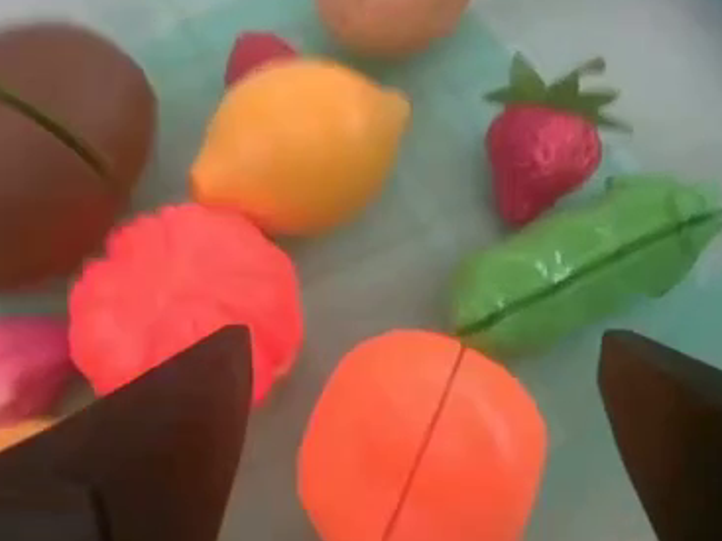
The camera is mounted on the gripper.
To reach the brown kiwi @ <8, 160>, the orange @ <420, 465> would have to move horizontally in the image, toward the left.
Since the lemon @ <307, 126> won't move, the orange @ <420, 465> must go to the left in the image to meet it.
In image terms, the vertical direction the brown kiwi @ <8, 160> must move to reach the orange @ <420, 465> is down.
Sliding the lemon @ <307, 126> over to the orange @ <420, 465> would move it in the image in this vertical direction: down.
